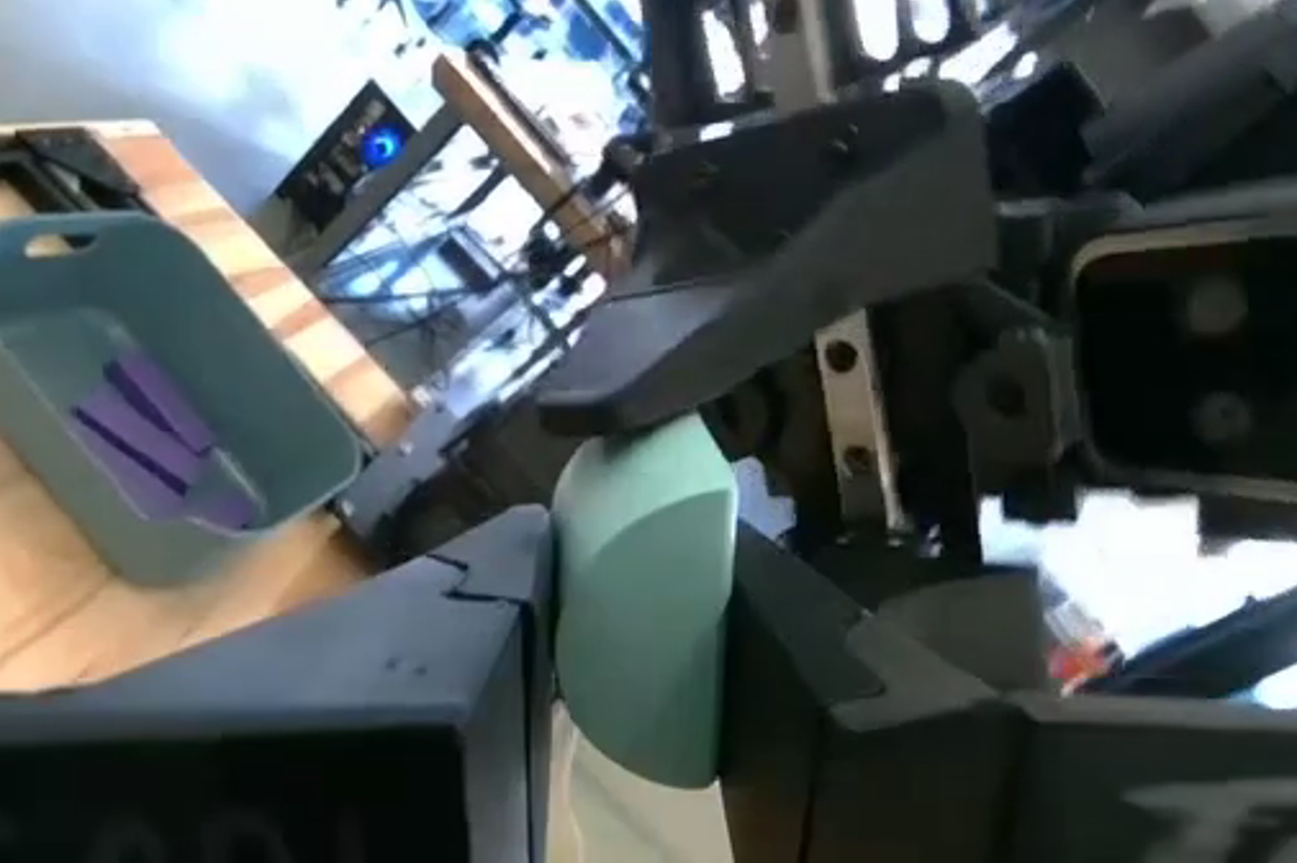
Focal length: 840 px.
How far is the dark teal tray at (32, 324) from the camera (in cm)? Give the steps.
Physical span: about 21.5 cm
Opposite edges: (0, 222), (265, 533)
Span in pixels = sqrt((265 - 0)^2 + (533 - 222)^2) = 409 px
Depth = focal length * physical span / span in pixels = 840 * 21.5 / 409 = 44.2 cm
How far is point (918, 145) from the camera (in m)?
0.125
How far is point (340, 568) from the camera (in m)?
0.546
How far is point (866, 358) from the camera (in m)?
0.151
